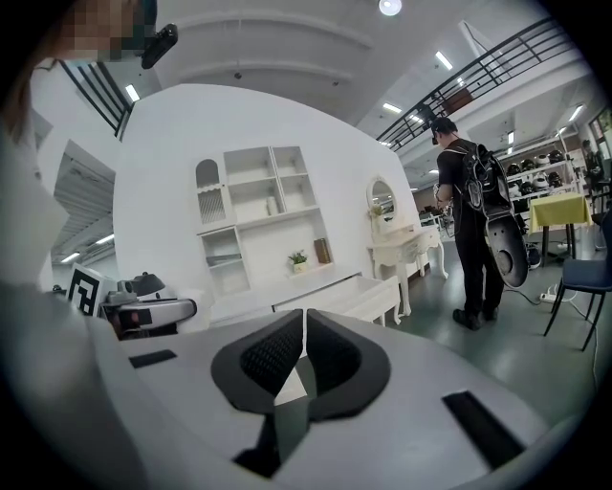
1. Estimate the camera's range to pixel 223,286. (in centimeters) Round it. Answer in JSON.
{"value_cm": 106}
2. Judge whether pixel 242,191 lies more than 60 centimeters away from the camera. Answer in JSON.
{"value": true}
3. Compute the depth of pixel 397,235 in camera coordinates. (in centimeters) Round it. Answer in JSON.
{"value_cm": 163}
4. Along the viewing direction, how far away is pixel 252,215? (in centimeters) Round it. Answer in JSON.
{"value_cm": 126}
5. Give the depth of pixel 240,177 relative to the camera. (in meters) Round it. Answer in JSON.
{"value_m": 1.25}
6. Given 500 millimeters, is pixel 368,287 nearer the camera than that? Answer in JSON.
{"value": false}
